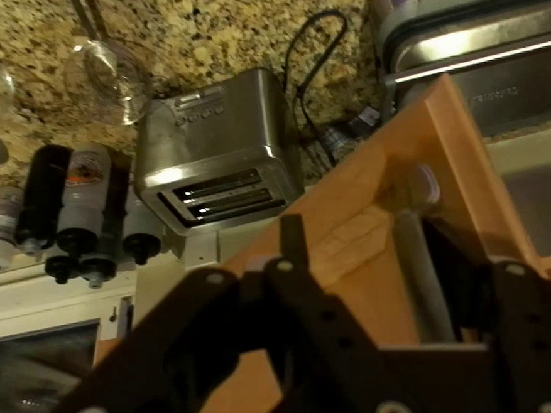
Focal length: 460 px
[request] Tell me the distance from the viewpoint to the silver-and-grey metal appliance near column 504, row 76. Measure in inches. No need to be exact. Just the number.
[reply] 26
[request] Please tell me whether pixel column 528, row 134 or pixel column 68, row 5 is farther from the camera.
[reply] pixel column 528, row 134
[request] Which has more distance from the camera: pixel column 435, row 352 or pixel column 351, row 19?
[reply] pixel column 351, row 19
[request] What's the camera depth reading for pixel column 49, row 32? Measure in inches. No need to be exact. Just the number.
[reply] 28
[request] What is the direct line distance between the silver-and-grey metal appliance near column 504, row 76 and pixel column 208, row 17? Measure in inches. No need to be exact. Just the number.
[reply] 18
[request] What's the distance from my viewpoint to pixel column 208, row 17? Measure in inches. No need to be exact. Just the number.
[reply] 28
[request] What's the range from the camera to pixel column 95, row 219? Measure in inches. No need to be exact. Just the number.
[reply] 33
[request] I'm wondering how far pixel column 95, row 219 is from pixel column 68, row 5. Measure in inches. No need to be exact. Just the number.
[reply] 14
